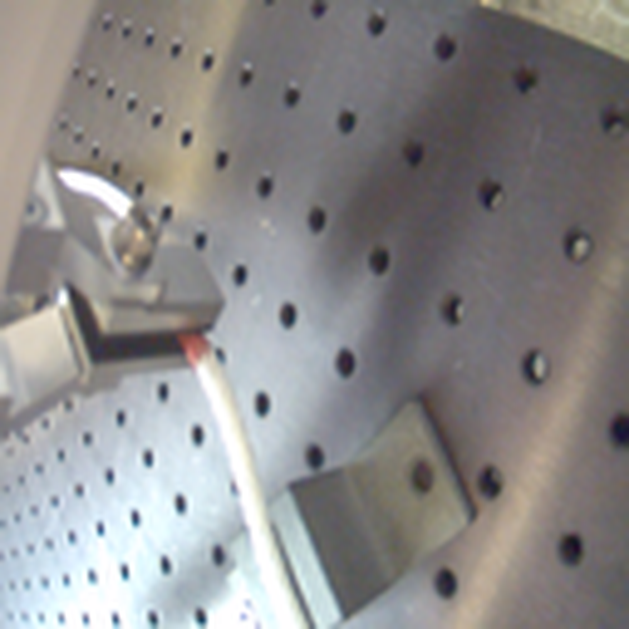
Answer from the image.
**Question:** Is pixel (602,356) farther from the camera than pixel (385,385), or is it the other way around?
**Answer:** Pixel (385,385)

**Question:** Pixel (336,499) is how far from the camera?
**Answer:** 13.2 cm

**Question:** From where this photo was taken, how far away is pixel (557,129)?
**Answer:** 11.2 cm

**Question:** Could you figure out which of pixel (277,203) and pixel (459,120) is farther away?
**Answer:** Pixel (277,203)

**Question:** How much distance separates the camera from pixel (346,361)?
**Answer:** 15.9 cm

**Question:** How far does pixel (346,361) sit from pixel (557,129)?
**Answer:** 8.1 cm

